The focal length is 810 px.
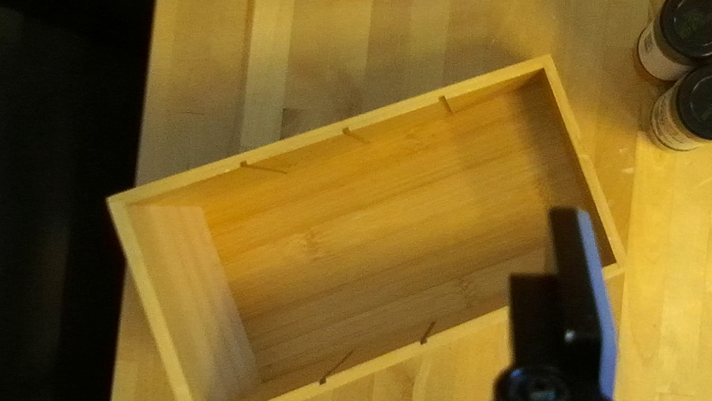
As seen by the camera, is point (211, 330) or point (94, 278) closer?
point (211, 330)

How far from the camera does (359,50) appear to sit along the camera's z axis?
1.935ft

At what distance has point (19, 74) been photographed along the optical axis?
73.1 cm

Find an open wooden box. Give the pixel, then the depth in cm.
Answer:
(358, 213), 57.8 cm

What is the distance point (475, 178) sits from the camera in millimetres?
565

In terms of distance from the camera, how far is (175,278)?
511 mm

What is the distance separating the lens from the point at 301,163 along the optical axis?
0.563 meters

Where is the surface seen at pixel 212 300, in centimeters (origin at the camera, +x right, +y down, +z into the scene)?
(-9.1, 6.5, 55.3)

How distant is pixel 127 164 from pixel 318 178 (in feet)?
1.247

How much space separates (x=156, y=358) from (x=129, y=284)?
57mm

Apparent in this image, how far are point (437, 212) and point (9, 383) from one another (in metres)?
0.414

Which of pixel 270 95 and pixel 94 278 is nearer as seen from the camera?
pixel 270 95

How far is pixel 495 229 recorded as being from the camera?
562mm

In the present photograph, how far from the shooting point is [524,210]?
0.559 metres

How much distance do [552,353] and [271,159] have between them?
0.404 m

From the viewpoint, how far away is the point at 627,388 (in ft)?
1.806

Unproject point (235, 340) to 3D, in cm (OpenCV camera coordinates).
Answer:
(-7.8, 9.3, 56.4)

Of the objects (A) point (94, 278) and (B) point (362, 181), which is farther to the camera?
(A) point (94, 278)
